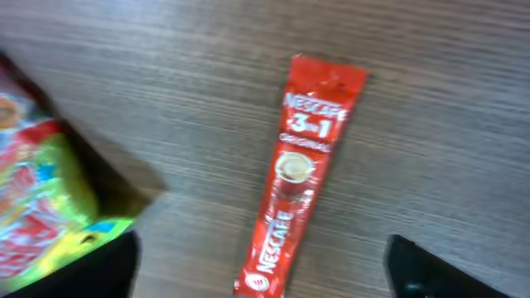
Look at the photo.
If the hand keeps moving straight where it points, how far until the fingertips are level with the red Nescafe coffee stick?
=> About 5.0 cm
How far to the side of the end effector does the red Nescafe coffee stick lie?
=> 1.9 cm to the right
